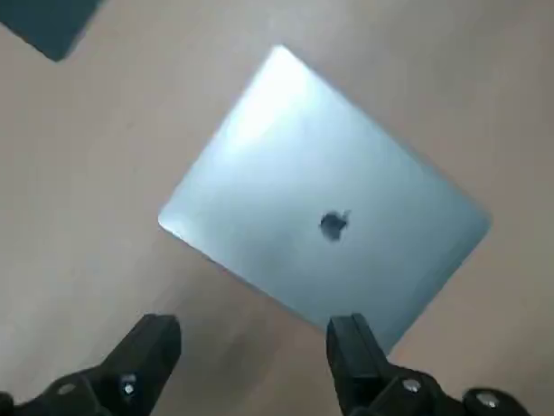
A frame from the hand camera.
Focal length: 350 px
For the spot at pixel 539,323 versus the spot at pixel 86,131, the deeper object is the spot at pixel 539,323.
The depth of the spot at pixel 284,277 is 39.2cm.
The distance between the lens and the spot at pixel 434,177 is 38.8cm.
Measured in 3D, the distance from the spot at pixel 539,323 to the spot at pixel 108,307 is 52.3cm.
The actual distance between the spot at pixel 423,30 and the spot at pixel 542,61 is close to 14.0cm.
From the viewpoint of this photo, the spot at pixel 108,307 is 38.3cm away.
